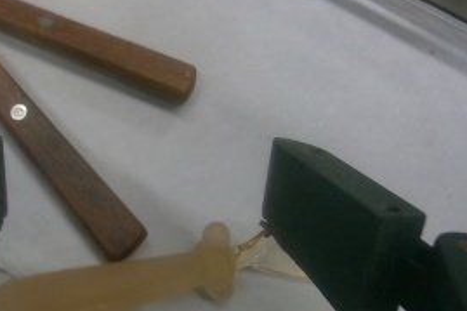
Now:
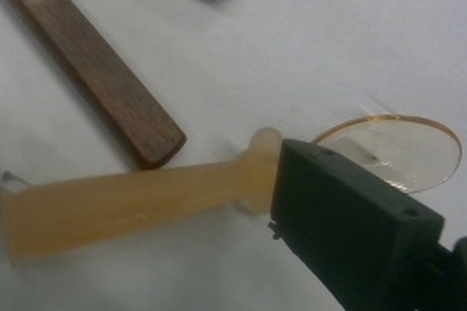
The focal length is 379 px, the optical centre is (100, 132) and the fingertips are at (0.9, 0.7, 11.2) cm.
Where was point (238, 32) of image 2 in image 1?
[195, 133]
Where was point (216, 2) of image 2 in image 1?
[174, 109]
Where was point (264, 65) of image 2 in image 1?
[219, 161]
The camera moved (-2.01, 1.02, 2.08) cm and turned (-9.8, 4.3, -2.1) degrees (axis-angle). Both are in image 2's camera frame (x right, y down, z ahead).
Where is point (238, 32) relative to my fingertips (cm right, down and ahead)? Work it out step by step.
Same point in image 1: (195, 133)
Lens distortion: small
Without the rotation = (195, 133) rotated by (9.8, -4.3, 2.1) degrees = (167, 71)
Shift in x = 167 − 238 = -71 px
Pixels from centre = 167 − 100 = 67 px
Depth = (focal length × move right − pixels from centre × move ahead) ÷ shift = (379 × (-2.01) − 67 × 2.08) ÷ (-71) = (-761.79 − 139.36) ÷ (-71) = -901.15 ÷ (-71) = 12.7 cm
Right of the camera = (x − centre x) × depth ÷ focal length = (238 − 100) × 12.7 ÷ 379 = 4.6 cm
Down from the camera = (y − centre y) × depth ÷ focal length = (32 − 132) × 12.7 ÷ 379 = -3.4 cm
Offset = (right, down, depth) − fingertips = (4.6, -3.4, 12.7) − (0.9, 0.7, 11.2) = (3.7, -4.1, 1.5) cm
Between the fingers? no
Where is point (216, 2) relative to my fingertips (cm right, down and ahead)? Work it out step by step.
Same point in image 1: (174, 109)
Lens distortion: small
Without the rotation = (174, 109) rotated by (9.8, -4.3, 2.1) degrees = (148, 46)
Shift in x = 148 − 216 = -68 px
Pixels from centre = 148 − 100 = 48 px
Depth = (focal length × move right − pixels from centre × move ahead) ÷ shift = (379 × (-2.01) − 48 × 2.08) ÷ (-68) = (-761.79 − 99.84) ÷ (-68) = -861.63 ÷ (-68) = 12.7 cm
Right of the camera = (x − centre x) × depth ÷ focal length = (216 − 100) × 12.7 ÷ 379 = 3.9 cm
Down from the camera = (y − centre y) × depth ÷ focal length = (2 − 132) × 12.7 ÷ 379 = -4.4 cm
Offset = (right, down, depth) − fingertips = (3.9, -4.4, 12.7) − (0.9, 0.7, 11.2) = (3.0, -5.1, 1.5) cm
Between the fingers? no
